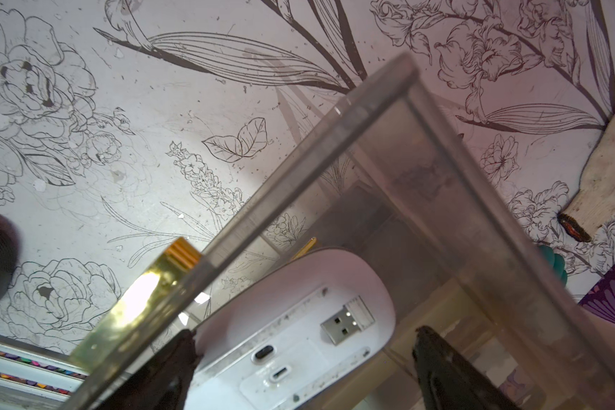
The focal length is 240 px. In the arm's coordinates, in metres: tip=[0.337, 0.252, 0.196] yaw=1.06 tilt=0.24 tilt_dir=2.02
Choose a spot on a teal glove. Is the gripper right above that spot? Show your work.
Teal glove: at (555, 261)
Spot straight below the gripper: (304, 337)
Offset right in the image ≈ 0.388 m
Offset up in the image ≈ -0.085 m, after correcting for the viewing angle (in raw pixels, the point is above the landing spot)
Image right, in the arm's axes = (cos(yaw), sin(yaw)) = (cos(1.06), sin(1.06)) = (0.489, 0.872)
Image up, in the arm's axes = (-sin(yaw), cos(yaw)) = (-0.872, 0.489)
Move = offset right · image right + offset up · image up = 0.388 · (0.489, 0.872) + (-0.085) · (-0.872, 0.489) = (0.264, 0.297) m
Target = tip + move = (0.337, 0.252) + (0.264, 0.297) = (0.601, 0.549) m
Length of the move = √(0.264² + 0.297²) = 0.397 m
Lined up (within 0.02 m)? 0.397 ≥ 0.02, so no
